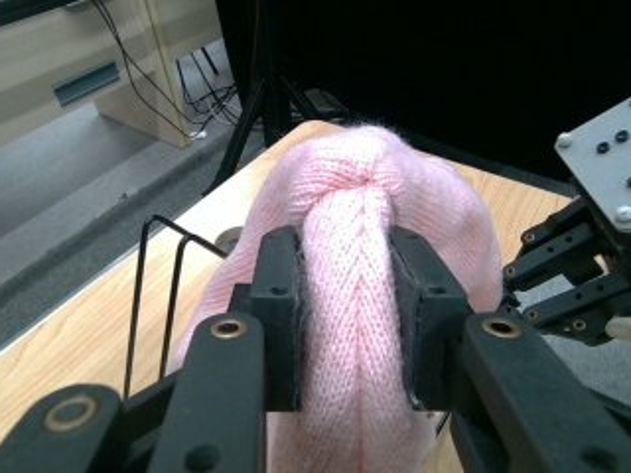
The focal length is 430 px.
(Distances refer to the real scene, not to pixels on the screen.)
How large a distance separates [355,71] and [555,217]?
128.6 cm

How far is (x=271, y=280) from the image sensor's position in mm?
83

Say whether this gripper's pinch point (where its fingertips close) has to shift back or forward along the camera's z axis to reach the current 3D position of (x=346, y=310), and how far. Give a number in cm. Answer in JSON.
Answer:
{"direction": "back", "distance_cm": 2.7}

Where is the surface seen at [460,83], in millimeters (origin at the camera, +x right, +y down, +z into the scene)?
(411, -436, 1235)

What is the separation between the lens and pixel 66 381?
1.109ft

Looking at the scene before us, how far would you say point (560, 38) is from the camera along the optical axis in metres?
1.025

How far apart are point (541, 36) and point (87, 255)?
4.415 feet

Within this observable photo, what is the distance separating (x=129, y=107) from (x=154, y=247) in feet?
4.724

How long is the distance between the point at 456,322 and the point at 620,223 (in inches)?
4.95

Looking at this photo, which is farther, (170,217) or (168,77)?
(168,77)

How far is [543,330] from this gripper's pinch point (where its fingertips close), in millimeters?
175

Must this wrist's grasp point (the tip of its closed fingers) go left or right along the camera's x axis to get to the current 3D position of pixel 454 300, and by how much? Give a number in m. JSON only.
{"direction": "right", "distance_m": 0.021}

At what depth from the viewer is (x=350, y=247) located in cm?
9.3

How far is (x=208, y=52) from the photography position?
2.047 meters

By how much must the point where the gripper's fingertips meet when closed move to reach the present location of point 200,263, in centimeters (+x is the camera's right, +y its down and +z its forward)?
(-12.1, 1.9, 31.2)

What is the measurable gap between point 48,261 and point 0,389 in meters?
1.041

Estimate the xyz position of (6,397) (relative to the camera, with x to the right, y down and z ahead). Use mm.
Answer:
(-248, 129, 330)

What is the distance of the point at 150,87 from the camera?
4.848ft

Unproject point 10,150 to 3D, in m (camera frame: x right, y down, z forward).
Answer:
(-1.218, -0.343, 1.644)

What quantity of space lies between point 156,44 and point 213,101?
0.492m

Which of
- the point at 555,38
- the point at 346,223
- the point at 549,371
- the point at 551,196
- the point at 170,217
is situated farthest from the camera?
the point at 170,217

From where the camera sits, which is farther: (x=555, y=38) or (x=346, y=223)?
(x=555, y=38)

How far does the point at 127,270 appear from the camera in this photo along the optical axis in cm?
42.1

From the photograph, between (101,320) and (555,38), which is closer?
(101,320)

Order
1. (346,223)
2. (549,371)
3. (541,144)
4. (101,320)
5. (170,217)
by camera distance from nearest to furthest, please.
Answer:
(549,371) → (346,223) → (101,320) → (541,144) → (170,217)

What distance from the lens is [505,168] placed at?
1.345 metres

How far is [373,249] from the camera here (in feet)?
0.306
